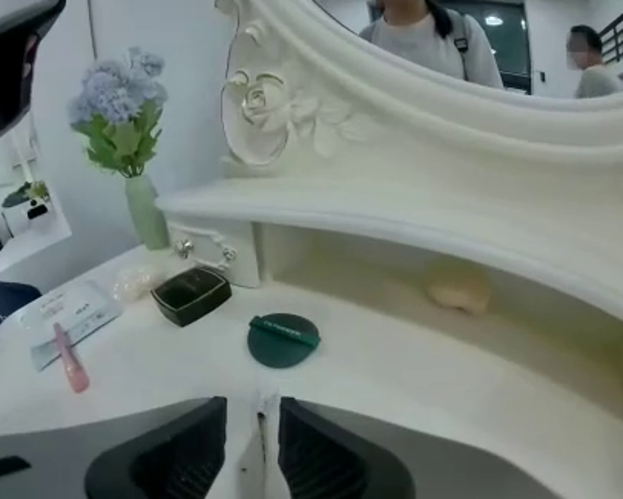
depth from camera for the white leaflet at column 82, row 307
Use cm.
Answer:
About 18.1 cm from the camera.
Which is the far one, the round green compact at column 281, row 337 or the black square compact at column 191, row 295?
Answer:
I think the black square compact.
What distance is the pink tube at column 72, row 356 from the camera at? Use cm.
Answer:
Somewhere near 12.1 cm.
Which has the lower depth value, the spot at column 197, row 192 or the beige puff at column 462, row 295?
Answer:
That's the beige puff at column 462, row 295.
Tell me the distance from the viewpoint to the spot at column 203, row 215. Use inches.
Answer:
Depth: 8.6 in.
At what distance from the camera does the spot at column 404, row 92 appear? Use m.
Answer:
The spot at column 404, row 92 sits about 0.192 m away.
